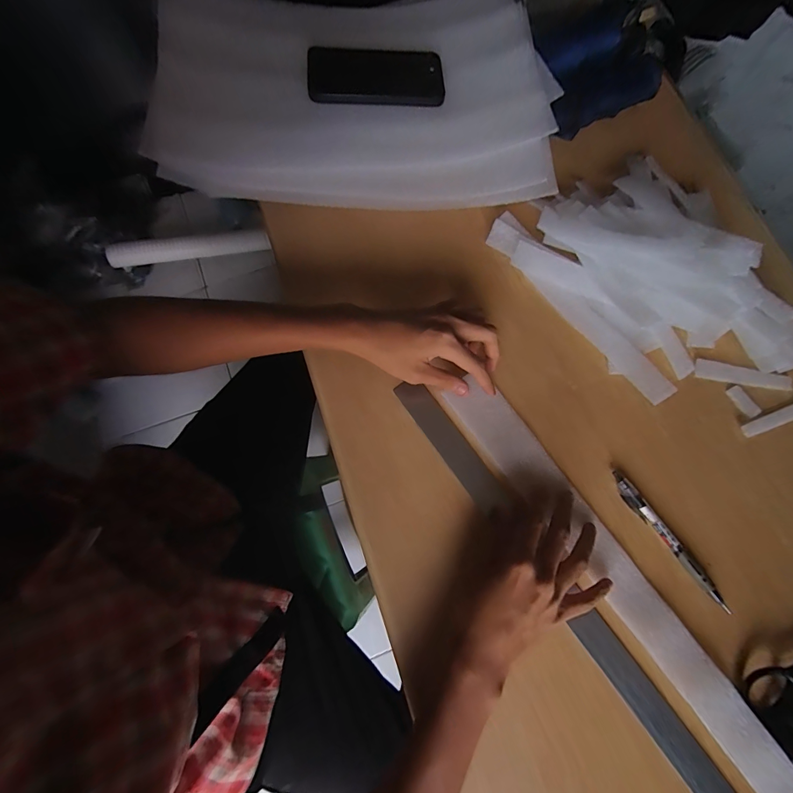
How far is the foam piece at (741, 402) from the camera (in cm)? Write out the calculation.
Opposite edges: (729, 387), (756, 417)
Real span across the view ≈ 4.2 cm
Span in the image = √((756 - 729)² + (417 - 387)²) = 40 px
Focal length ≈ 380 px
Distance from the camera = focal length · real span / span in the image = 380 · 4.2 / 40 = 39.9 cm
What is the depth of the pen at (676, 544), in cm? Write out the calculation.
Opposite edges: (612, 473), (730, 613)
Real span across the view ≈ 17.0 cm
Span in the image = √((730 - 612)² + (613 - 473)²) = 183 px
Distance from the camera = focal length · real span / span in the image = 380 · 17.0 / 183 = 35.3 cm
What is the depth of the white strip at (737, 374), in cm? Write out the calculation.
Opposite edges: (694, 367), (792, 385)
Real span across the view ≈ 10.6 cm
Span in the image = √((792 - 694)² + (385 - 367)²) = 100 px
Distance from the camera = focal length · real span / span in the image = 380 · 10.6 / 100 = 40.3 cm
